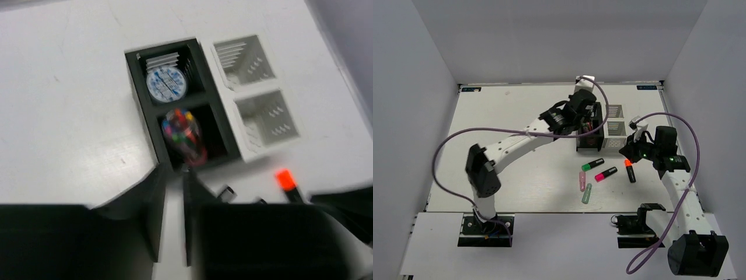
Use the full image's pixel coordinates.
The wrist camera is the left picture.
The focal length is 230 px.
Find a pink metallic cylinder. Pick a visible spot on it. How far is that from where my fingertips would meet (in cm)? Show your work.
Where the fingertips would meet: at (173, 168), depth ≈ 14.9 cm
Pink metallic cylinder: at (185, 136), depth ≈ 27.7 cm
Ahead = object depth - fingertip depth = 27.7 - 14.9 = 12.8 cm
Right of the fingertips ≈ 1.0 cm
Down from the fingertips ≈ -2.4 cm
Straight-line distance = √(ahead² + right² + down²) = √(12.8² + 1.0² + (-2.4)²) = 13.1 cm
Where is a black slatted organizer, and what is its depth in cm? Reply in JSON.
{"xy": [140, 99], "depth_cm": 30.2}
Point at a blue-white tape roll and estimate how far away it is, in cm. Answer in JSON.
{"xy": [167, 84], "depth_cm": 34.9}
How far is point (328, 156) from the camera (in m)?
0.463
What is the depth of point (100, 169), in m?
0.403
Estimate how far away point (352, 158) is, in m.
0.470
